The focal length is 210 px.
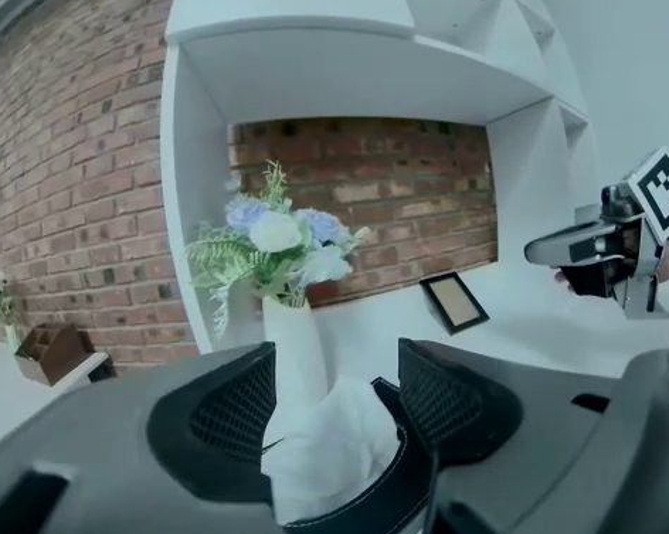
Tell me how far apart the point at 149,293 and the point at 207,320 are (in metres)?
0.410

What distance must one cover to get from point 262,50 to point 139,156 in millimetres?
428

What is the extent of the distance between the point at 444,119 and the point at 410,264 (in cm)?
39.6

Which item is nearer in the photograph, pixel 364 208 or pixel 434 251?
pixel 364 208

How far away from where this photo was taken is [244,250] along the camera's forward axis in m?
0.169

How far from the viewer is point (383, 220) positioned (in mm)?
530

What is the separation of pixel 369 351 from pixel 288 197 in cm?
37.9

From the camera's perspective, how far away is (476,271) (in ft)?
1.838

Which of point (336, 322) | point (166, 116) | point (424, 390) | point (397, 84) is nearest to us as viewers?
point (424, 390)

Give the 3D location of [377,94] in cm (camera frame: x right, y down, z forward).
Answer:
(8.0, -31.1, 31.0)

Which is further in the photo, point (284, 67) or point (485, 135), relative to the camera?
point (485, 135)

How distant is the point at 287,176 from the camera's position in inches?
18.04

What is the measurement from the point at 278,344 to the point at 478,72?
51.0 centimetres

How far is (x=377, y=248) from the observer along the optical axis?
0.544 meters

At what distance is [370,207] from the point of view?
0.516 m

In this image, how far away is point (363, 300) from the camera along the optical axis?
0.501m

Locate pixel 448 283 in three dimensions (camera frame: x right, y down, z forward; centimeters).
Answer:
(28.0, 4.7, 49.6)

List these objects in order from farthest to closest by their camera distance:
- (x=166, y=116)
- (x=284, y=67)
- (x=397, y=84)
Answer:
(x=397, y=84) → (x=284, y=67) → (x=166, y=116)

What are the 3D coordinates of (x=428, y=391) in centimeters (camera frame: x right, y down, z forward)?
(3.5, 4.8, 7.3)

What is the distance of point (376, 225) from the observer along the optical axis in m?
0.530

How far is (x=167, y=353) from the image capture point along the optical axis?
48.4 centimetres

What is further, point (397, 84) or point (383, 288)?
point (383, 288)

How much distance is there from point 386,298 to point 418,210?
25.4 centimetres
